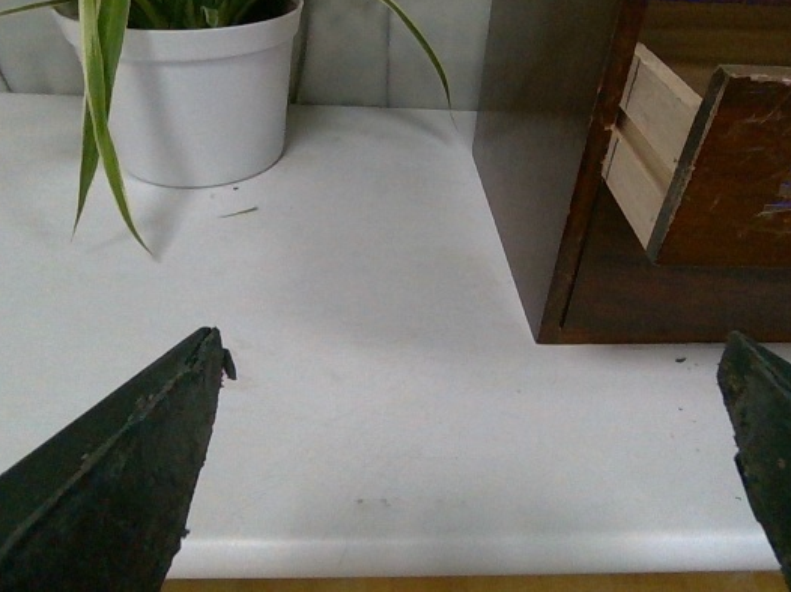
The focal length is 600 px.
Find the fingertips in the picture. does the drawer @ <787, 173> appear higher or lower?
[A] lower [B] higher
[B] higher
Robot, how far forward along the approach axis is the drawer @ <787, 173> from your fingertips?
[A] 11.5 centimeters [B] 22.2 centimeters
[A] 11.5 centimeters
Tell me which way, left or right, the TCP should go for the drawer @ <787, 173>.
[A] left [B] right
[B] right
